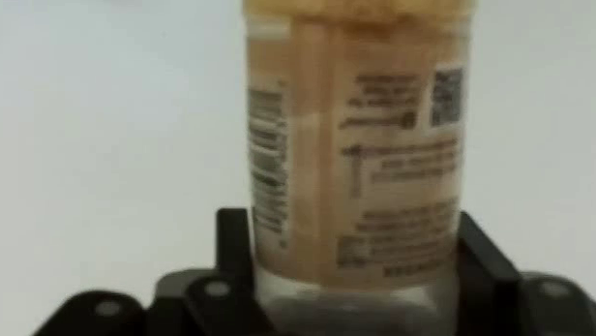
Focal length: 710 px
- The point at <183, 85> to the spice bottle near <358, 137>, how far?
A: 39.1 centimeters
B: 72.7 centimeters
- A: 39.1 centimeters
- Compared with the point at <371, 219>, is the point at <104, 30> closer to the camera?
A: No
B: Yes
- A: No
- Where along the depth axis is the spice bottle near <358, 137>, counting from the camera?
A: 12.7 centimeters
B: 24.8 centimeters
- A: 12.7 centimeters
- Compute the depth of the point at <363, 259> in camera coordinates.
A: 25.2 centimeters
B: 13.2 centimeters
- B: 13.2 centimeters
